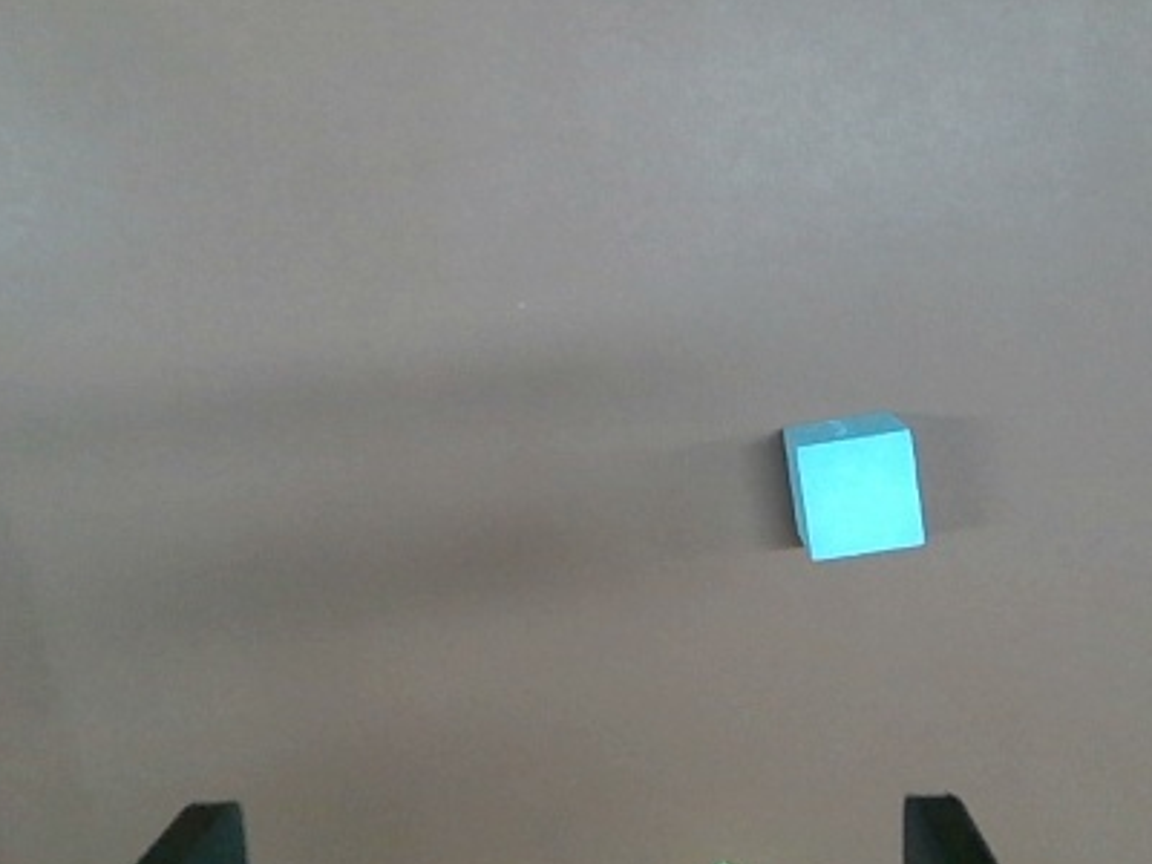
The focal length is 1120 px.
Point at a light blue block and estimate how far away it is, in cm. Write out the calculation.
Location: (853, 468)
Edge pixels: (792, 494), (917, 476)
Size in the image = √((917 - 792)² + (494 - 476)²) = 126 px
Actual size ≈ 6.4 cm
Depth = focal length × actual size / size in the image = 1120 × 6.4 / 126 = 56.9 cm
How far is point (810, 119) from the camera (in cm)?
59.1
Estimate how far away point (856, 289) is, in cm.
60.4
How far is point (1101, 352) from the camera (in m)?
0.608
